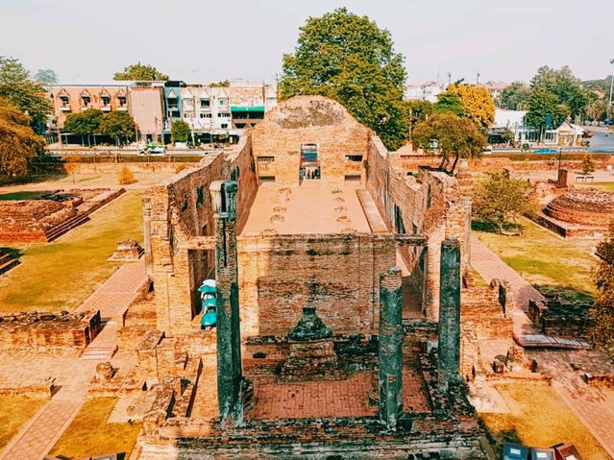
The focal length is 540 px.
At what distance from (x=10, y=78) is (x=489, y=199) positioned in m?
57.0

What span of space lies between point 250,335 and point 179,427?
470 centimetres

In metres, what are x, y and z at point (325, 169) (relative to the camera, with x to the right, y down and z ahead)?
(1.00, -3.31, 29.36)

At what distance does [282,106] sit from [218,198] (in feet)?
63.8

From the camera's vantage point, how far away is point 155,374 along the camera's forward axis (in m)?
14.4

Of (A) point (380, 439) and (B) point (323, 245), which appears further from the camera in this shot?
(B) point (323, 245)

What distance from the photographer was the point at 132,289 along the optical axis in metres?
22.7

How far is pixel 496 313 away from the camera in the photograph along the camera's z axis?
692 inches

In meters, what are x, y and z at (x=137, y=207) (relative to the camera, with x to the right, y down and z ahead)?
(-12.38, -1.62, 39.33)

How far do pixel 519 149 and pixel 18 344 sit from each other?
68.3 meters

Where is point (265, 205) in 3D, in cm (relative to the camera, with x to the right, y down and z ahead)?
(-202, -122, 2628)

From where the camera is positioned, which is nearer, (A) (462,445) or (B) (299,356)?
(A) (462,445)

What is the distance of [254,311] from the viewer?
15.3 metres

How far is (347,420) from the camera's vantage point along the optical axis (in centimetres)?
1047

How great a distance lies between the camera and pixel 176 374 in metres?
13.6

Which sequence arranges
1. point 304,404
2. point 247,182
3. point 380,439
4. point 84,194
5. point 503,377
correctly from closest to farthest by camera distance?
point 380,439 < point 304,404 < point 503,377 < point 247,182 < point 84,194

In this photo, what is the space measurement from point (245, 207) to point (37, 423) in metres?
13.9

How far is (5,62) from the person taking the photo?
2415 inches

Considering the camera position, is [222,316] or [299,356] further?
[299,356]

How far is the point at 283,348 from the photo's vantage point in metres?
13.9

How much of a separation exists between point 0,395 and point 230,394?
7586mm

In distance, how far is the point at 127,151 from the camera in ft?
229

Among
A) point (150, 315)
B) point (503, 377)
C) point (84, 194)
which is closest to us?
point (503, 377)
